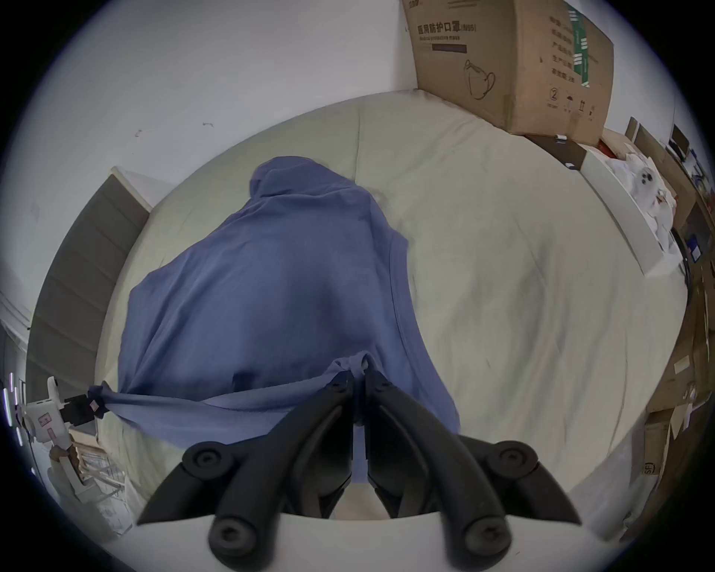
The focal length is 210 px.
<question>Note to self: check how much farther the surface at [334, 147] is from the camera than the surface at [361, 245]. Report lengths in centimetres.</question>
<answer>about 15.6 cm</answer>
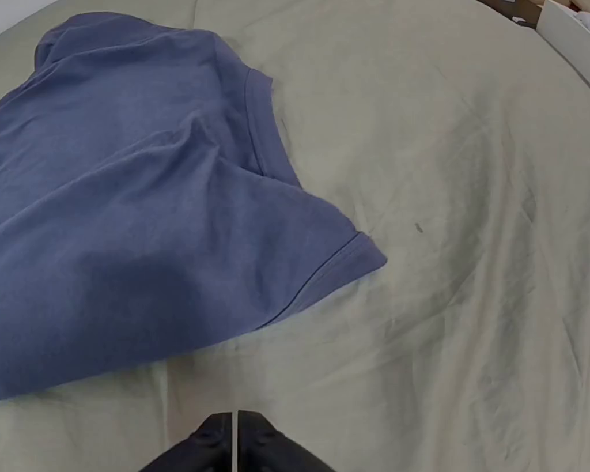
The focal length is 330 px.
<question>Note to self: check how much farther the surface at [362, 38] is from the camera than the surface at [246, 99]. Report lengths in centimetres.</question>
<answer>about 5.7 cm</answer>
